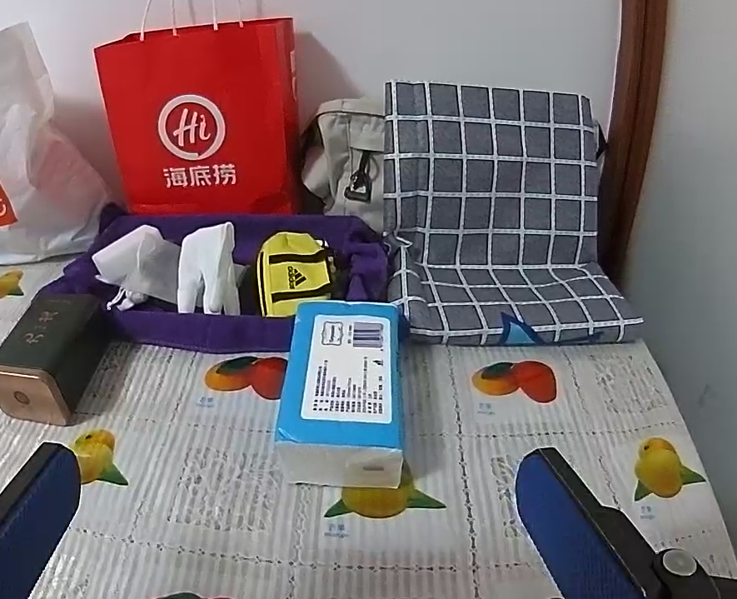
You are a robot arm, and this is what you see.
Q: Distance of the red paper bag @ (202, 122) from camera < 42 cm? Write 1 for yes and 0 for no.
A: 0
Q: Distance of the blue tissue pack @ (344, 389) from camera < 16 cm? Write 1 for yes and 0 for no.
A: 0
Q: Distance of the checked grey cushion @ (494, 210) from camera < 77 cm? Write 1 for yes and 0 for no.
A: 1
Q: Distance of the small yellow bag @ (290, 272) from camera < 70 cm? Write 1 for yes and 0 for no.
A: 1
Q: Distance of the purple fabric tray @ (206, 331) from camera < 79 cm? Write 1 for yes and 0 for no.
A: 1
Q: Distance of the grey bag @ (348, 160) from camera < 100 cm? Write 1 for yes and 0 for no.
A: 1
